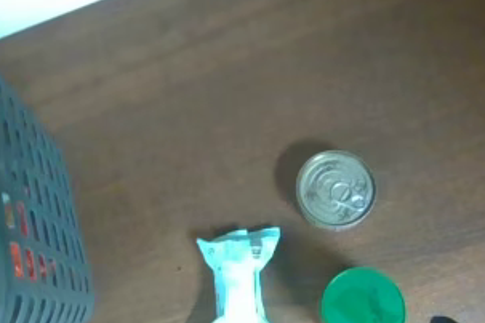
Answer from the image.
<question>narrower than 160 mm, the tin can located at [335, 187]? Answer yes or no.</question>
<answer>Yes</answer>
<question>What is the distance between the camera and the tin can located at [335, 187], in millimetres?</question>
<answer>498 mm</answer>
